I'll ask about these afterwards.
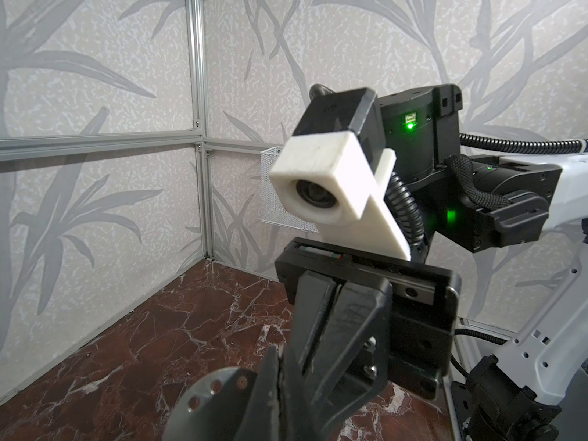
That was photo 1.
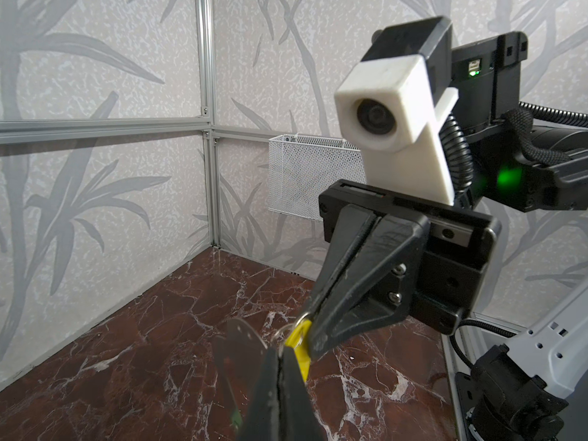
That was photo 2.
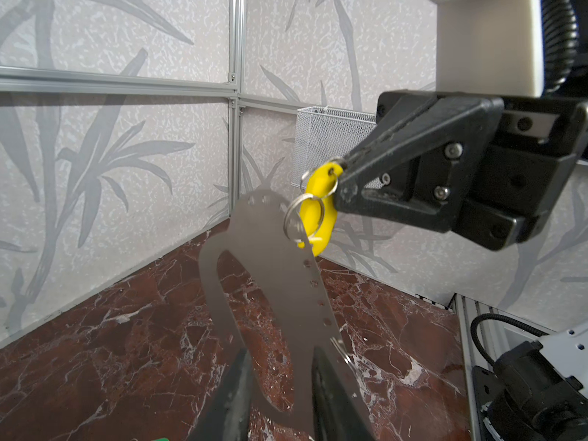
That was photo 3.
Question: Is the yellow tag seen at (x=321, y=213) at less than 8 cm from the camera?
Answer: no

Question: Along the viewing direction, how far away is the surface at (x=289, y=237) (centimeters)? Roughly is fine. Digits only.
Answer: 12

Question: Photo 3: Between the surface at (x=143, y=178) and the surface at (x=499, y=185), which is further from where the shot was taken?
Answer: surface at (x=143, y=178)

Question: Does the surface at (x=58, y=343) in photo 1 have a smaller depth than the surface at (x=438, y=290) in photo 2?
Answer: no

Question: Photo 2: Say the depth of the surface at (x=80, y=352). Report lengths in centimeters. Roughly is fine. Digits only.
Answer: 46

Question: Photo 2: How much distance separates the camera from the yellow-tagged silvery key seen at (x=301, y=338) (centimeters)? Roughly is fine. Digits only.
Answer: 12

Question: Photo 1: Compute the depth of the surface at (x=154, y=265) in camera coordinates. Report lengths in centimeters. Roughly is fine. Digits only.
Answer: 71

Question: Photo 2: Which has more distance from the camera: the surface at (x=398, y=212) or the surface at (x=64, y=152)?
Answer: surface at (x=64, y=152)

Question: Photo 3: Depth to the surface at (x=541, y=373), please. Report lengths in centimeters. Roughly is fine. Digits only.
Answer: 33

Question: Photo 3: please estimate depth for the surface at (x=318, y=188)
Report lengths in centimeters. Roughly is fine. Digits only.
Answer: 12

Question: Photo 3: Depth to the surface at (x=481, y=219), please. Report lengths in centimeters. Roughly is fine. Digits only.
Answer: 14

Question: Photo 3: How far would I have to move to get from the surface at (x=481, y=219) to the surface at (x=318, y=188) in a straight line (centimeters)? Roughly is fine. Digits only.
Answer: 9

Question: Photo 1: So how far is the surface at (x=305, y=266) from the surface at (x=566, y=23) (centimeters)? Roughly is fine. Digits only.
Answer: 67

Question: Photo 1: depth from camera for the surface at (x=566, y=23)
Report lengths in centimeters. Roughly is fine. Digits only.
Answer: 47

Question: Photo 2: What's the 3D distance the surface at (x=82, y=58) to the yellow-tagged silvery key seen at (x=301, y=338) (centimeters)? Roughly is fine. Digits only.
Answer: 62

